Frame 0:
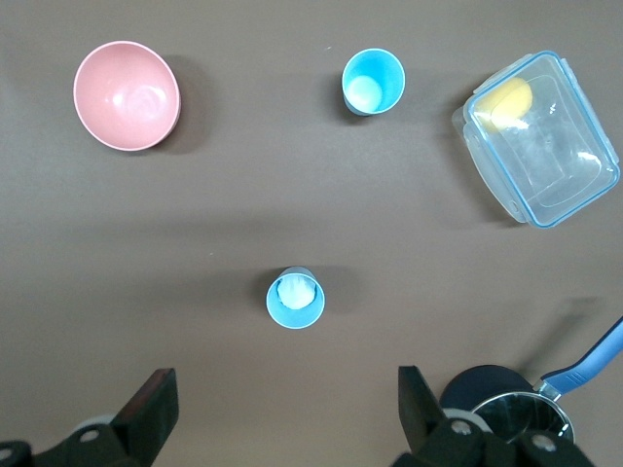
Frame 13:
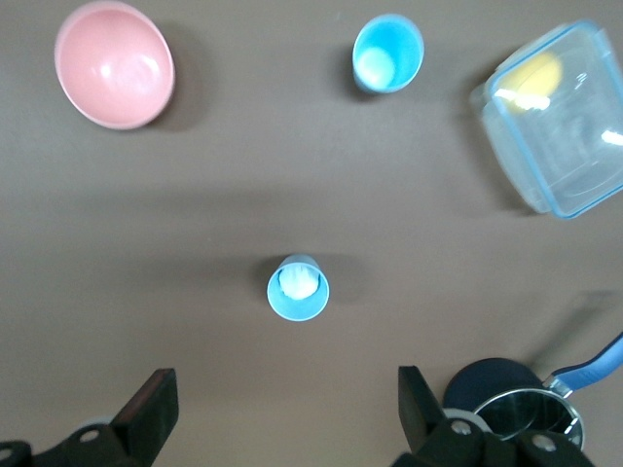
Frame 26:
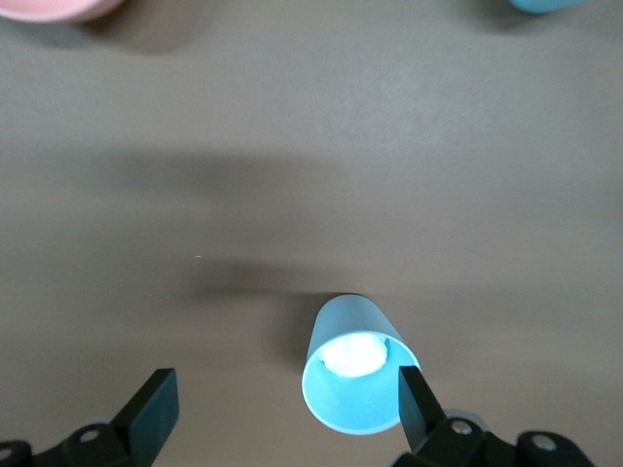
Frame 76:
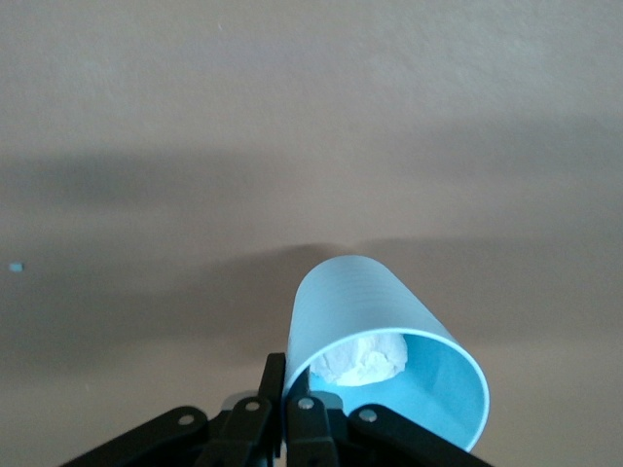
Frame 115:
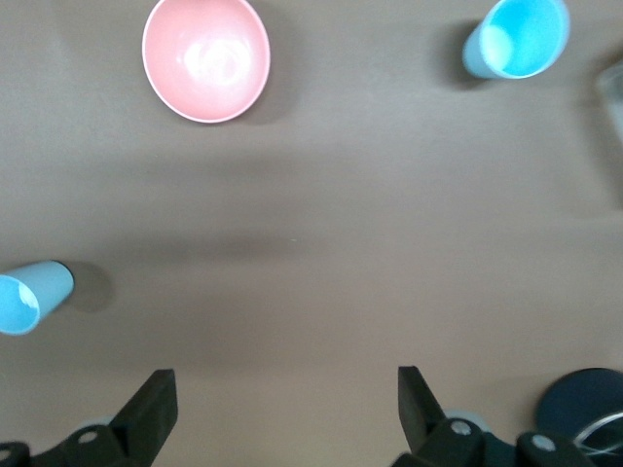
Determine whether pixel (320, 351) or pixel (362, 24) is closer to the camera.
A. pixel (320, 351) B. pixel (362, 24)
B
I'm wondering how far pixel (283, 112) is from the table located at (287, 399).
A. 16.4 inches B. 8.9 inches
A
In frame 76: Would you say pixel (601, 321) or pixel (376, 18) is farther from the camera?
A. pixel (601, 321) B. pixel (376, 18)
A
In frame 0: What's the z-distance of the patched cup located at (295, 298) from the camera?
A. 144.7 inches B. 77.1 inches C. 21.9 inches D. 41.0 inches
C
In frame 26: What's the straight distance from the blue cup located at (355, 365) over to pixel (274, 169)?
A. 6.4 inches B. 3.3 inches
A
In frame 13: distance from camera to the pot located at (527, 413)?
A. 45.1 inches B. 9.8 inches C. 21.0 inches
C
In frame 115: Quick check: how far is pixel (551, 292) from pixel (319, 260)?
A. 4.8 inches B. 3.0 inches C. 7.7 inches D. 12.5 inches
D
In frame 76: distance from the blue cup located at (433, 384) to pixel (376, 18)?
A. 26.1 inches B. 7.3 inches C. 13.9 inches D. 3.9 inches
B
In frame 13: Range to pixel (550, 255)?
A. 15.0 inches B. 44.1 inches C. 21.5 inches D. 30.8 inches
C
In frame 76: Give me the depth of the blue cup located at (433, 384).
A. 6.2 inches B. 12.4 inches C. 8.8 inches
A
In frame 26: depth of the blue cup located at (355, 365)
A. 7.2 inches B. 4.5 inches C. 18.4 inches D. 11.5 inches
D
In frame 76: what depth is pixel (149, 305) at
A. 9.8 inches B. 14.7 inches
A
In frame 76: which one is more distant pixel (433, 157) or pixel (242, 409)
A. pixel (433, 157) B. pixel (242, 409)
A
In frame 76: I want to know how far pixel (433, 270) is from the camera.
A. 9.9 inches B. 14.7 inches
A
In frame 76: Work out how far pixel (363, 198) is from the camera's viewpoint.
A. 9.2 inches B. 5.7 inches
A
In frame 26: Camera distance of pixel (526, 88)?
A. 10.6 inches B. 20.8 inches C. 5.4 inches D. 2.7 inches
A
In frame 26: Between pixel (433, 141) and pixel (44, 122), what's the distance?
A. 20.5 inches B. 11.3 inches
B
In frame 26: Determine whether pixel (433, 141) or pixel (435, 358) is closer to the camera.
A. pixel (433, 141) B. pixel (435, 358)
A
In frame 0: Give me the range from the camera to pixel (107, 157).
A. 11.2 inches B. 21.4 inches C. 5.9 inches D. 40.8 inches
B
